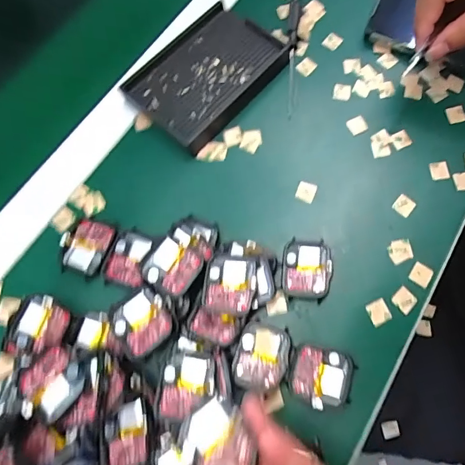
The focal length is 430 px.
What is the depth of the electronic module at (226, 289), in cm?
31.5
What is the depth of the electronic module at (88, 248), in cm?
34.4
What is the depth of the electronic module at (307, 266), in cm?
33.8
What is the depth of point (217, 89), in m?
0.393
